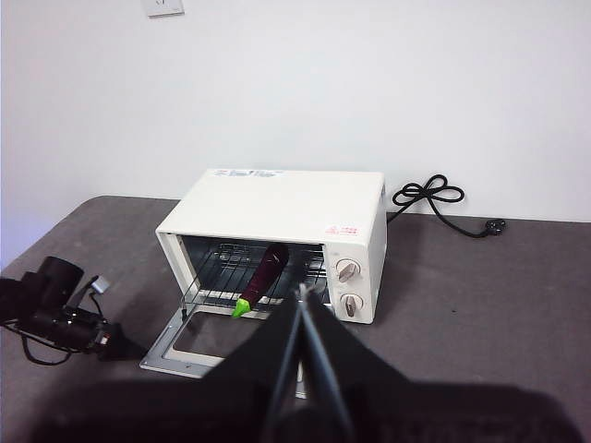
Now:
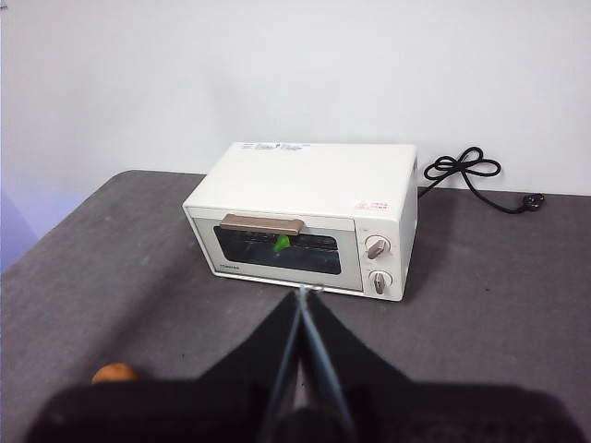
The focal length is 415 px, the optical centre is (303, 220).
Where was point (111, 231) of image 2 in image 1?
[81, 257]
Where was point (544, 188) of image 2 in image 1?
[505, 214]
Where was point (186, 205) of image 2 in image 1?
[159, 230]
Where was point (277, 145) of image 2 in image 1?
[251, 171]
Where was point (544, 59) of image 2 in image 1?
[500, 94]
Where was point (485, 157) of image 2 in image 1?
[449, 184]
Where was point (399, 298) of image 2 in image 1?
[370, 320]
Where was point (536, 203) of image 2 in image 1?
[497, 228]
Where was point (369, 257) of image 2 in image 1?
[340, 280]
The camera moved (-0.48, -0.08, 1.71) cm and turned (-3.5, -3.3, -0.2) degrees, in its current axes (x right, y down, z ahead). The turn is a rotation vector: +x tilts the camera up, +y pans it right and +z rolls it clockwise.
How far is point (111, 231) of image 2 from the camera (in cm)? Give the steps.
Same point in image 1: (81, 257)
Lens distortion: small
Without the rotation = (81, 257) rotated by (3.5, 3.3, 0.2) degrees = (111, 230)
Shift in y = 230 - 231 = -1 px, too small to triangulate
Depth ≈ 99.2 cm
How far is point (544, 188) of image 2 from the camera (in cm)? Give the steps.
Same point in image 1: (505, 214)
Lens distortion: small
Without the rotation = (505, 214) rotated by (3.5, 3.3, 0.2) degrees = (536, 189)
Shift in x = 536 - 544 = -8 px, too small to triangulate
Depth ≈ 87.2 cm
